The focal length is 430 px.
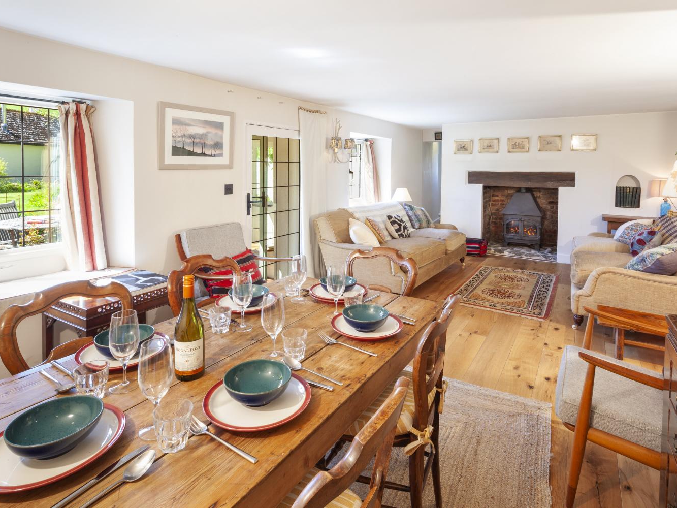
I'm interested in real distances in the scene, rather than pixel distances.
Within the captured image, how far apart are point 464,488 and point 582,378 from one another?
2.42ft

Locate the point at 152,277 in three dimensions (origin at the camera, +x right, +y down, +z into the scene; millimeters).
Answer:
(-1405, 177, 3236)

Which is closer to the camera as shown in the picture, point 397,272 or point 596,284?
point 596,284

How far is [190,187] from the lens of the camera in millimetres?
3815

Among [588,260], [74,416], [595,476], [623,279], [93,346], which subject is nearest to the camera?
[74,416]

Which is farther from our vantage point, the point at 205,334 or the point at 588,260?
the point at 588,260

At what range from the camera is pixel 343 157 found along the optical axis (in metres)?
6.01

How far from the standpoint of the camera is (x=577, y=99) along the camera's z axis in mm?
4966

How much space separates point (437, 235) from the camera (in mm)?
6190

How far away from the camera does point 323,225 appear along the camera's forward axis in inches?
205

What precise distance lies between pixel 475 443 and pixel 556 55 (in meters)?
2.69

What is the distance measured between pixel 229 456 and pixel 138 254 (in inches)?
112

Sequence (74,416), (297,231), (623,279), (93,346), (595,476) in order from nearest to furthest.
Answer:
1. (74,416)
2. (93,346)
3. (595,476)
4. (623,279)
5. (297,231)

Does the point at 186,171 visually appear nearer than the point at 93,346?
No

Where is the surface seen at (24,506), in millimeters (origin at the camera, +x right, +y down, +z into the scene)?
(-606, 487, 829)

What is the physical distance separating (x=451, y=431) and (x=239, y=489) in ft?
5.87

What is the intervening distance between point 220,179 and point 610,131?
18.9 feet

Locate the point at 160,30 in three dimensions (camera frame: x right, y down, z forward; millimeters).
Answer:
(-1058, -1332, 2554)

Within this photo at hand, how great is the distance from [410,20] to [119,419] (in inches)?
93.0

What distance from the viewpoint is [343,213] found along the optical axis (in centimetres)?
555

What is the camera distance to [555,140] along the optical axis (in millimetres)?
6766

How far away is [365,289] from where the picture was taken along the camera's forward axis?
223 centimetres

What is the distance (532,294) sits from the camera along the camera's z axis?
5048 millimetres
